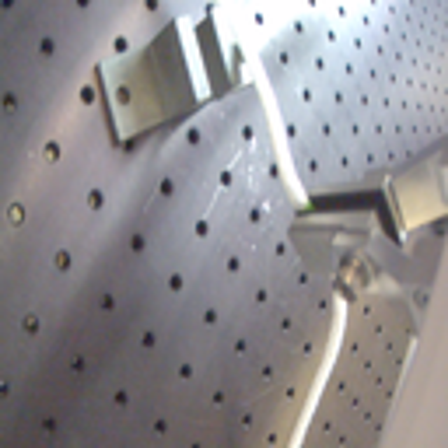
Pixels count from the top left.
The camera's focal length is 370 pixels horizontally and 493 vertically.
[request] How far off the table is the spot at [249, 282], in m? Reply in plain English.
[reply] It's 0.000 meters up.
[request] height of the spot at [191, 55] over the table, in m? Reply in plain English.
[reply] Its height is 0.028 meters.
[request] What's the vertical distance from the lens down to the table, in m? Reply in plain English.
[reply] The camera is at 0.156 meters.
